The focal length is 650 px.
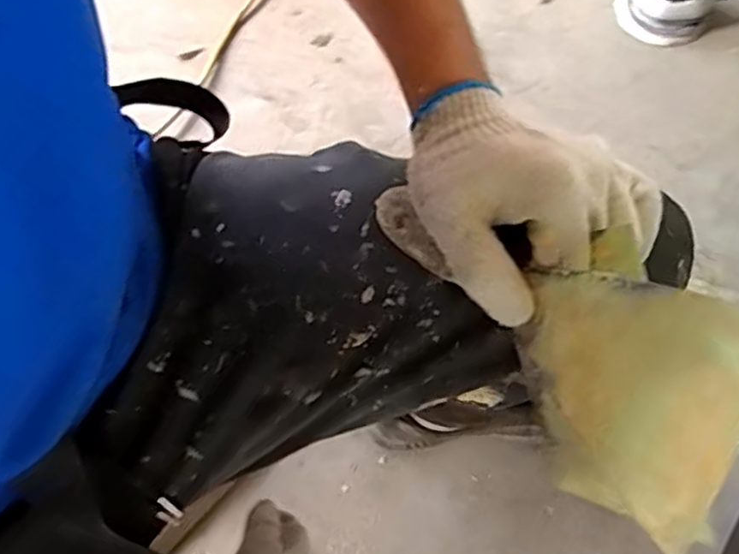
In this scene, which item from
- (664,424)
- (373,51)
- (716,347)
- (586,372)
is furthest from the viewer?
(373,51)

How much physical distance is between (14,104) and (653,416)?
0.854 feet

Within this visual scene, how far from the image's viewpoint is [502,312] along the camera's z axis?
0.947 feet

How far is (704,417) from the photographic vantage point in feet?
0.766

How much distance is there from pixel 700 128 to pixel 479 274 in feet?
2.765

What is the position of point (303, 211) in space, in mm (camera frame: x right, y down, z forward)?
(-37, -40, 398)

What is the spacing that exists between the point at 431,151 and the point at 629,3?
853 millimetres

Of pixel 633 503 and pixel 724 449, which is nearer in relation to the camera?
pixel 724 449

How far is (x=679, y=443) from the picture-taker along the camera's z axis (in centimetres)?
24.3

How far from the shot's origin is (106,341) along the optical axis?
0.338 metres

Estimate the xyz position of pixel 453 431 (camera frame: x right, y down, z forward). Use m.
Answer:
(0.094, 0.164, 0.701)

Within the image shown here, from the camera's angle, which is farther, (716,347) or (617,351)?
(617,351)

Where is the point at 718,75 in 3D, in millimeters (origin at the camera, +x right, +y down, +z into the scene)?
(547, -314, 941)

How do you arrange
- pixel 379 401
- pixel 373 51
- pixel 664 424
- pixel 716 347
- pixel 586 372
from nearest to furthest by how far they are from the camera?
1. pixel 716 347
2. pixel 664 424
3. pixel 586 372
4. pixel 379 401
5. pixel 373 51

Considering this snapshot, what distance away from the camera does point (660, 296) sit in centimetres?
23.7

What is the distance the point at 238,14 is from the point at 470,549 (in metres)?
0.872

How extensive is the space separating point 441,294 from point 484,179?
86mm

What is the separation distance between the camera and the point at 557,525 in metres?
0.741

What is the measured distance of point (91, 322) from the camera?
319 millimetres

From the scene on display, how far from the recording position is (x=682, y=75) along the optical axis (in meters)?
0.968

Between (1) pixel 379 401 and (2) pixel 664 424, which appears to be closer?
(2) pixel 664 424

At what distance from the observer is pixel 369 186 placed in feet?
1.267

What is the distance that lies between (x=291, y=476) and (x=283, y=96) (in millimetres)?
550
